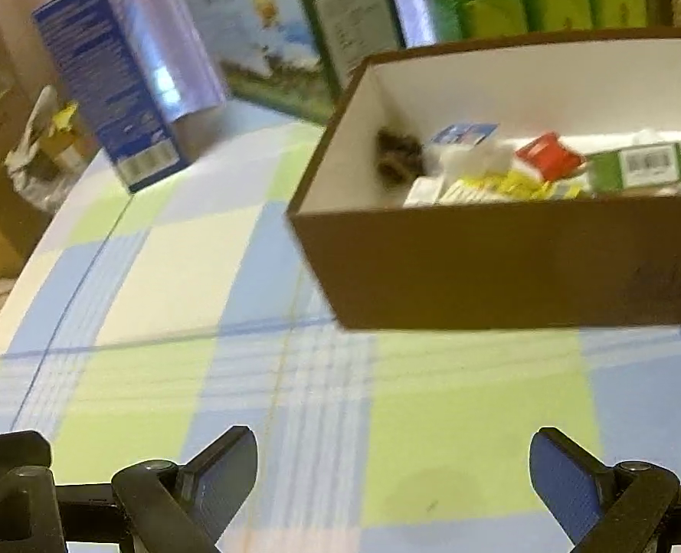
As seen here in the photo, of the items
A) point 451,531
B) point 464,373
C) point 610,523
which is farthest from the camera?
point 464,373

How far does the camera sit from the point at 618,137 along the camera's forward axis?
51.1 cm

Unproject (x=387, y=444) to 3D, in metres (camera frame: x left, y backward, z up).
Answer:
(-0.030, -0.367, -0.111)

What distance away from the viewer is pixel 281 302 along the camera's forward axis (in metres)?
0.497

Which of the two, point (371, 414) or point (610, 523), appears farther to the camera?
point (371, 414)

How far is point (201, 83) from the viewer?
1.709 metres

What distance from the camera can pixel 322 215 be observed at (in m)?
0.361

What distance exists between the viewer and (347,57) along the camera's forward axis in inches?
24.29

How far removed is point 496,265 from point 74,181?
3.809 ft

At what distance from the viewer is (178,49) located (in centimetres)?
165.1

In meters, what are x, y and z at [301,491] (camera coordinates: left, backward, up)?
(0.027, -0.360, -0.141)

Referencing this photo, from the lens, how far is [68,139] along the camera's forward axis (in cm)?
119.1

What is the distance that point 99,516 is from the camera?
83 mm

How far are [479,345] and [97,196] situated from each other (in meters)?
0.597

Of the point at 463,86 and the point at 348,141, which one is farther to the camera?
the point at 463,86

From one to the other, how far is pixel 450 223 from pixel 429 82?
251 millimetres

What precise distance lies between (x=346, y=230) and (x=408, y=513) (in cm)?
18.1
